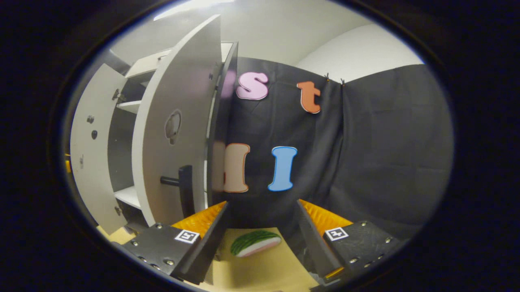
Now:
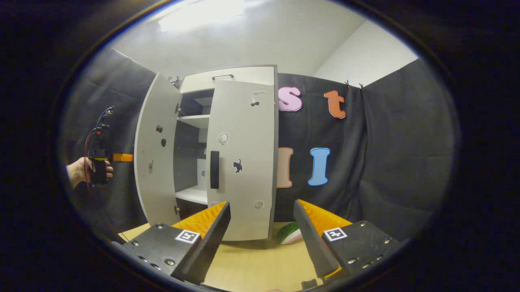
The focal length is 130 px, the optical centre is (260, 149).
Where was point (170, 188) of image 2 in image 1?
[107, 187]
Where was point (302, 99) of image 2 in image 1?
[268, 87]
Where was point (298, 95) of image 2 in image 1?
[265, 82]
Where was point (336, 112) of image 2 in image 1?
[309, 106]
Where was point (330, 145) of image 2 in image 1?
[298, 145]
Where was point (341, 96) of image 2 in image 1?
[318, 89]
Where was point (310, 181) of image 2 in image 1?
[271, 186]
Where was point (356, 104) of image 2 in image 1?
[334, 99]
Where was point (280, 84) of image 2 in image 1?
[244, 69]
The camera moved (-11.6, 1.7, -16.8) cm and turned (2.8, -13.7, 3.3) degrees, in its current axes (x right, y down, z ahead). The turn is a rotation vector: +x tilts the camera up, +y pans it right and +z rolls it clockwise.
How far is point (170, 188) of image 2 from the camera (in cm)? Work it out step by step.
Match in image 1: (107, 187)
Lens distortion: too large to triangulate
Depth by eye: about 50.1 cm
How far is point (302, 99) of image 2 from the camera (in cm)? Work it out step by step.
Match in image 1: (268, 87)
Lens distortion: too large to triangulate
Depth by eye: about 89.7 cm
